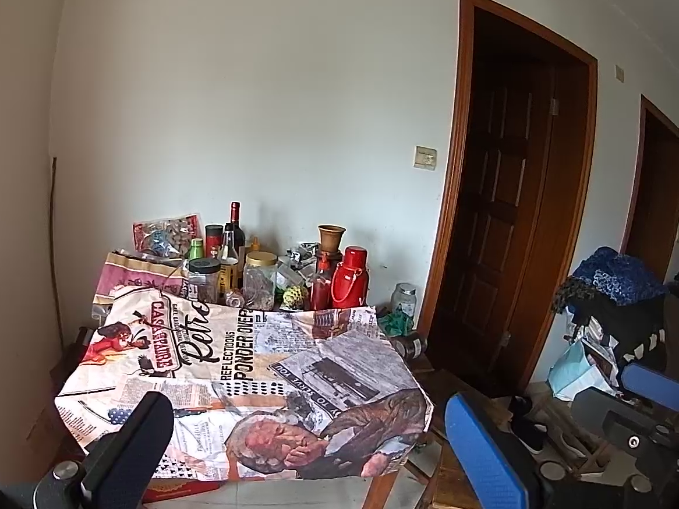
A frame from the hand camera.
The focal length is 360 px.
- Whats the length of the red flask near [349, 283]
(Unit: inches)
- roughly 7 inches
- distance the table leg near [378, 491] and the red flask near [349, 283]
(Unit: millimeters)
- roughly 585 millimeters
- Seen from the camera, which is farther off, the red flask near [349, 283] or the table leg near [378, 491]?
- the red flask
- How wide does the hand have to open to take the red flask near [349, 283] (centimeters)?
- roughly 11 centimeters
